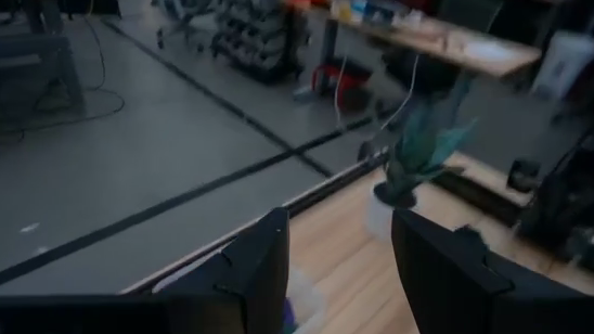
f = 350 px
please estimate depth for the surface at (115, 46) 3.85m.
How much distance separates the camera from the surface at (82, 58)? 3.43m.
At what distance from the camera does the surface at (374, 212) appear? 0.64m.
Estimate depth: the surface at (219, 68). 3.67m.
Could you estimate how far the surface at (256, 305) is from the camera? 0.07m.
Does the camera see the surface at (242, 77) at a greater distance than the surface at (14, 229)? Yes.
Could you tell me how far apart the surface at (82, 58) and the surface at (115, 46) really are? 0.50m.
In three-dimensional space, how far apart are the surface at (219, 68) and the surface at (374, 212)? 3.36m.
